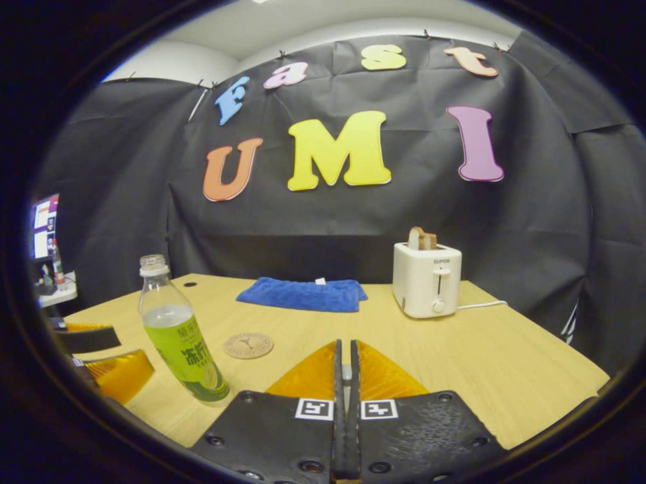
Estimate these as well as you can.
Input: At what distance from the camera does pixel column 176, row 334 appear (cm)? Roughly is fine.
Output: 14 cm
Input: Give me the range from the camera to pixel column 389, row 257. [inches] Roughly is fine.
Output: 28 in
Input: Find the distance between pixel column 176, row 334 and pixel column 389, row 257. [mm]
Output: 661 mm
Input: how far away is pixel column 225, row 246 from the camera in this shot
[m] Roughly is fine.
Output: 0.95 m
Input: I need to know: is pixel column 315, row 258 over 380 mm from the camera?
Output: yes
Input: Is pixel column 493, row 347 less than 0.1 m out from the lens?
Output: no
